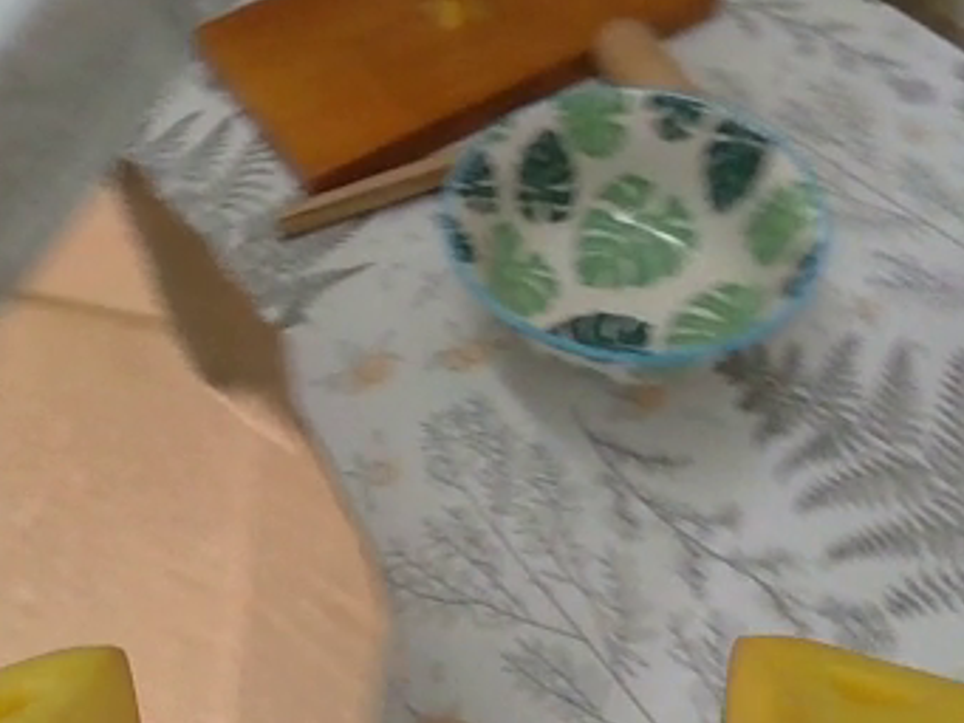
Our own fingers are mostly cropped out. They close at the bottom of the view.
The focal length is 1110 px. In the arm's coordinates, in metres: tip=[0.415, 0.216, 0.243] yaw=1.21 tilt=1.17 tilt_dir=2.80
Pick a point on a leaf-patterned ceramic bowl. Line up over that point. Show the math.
Leaf-patterned ceramic bowl: pixel (637, 227)
Spot straight below the gripper: below the image
Error right in the image ≈ 0.072 m
Error up in the image ≈ 0.252 m
Image right, in the arm's axes = (cos(yaw), sin(yaw)) = (cos(1.21), sin(1.21)) = (0.353, 0.936)
Image up, in the arm's axes = (-sin(yaw), cos(yaw)) = (-0.936, 0.353)
Move = error right * image right + error up * image up = 0.072 * (0.353, 0.936) + 0.252 * (-0.936, 0.353) = (-0.210, 0.156) m
Target = tip + move = (0.415, 0.216) + (-0.210, 0.156) = (0.205, 0.372) m
Distance to move = sqrt((-0.210)^2 + 0.156^2) = 0.262 m
Lined up before moving (within 0.02 m)? 0.262 >= 0.02, so no
